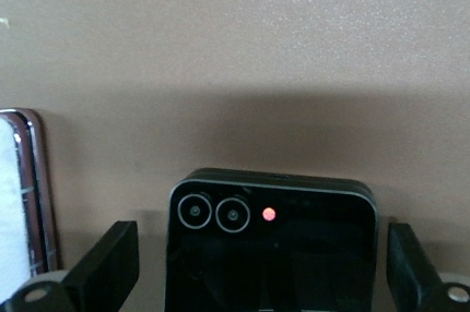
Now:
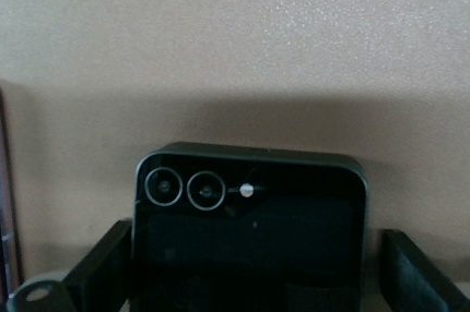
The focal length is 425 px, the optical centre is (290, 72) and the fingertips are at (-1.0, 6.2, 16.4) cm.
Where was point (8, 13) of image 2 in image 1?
[47, 48]
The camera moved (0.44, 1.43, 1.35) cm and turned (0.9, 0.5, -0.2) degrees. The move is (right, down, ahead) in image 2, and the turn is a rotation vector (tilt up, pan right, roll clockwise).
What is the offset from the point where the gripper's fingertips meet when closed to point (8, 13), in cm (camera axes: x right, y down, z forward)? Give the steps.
Match in image 1: (47, 48)
Lens distortion: small
Without the rotation = (47, 48) rotated by (-0.9, -0.5, 0.2) degrees = (42, 54)
Disparity in y = 54 - 13 = 41 px
Pixels from centre = 54 - 72 = -18 px
Depth = (focal length * move down - pixels from centre * move ahead) / disparity = (425 * 1.43 - (-18) * 1.35) / 41 = (607.75 - (-24.3)) / 41 = 632.05 / 41 = 15.4 cm
Right of the camera ~ -10.4 cm
Down from the camera ~ -2.2 cm
Offset = (right, down, depth) - fingertips = (-10.4, -2.2, 15.4) - (-1.0, 6.2, 16.4) = (-9.4, -8.4, -1.0) cm
Between the fingers? no
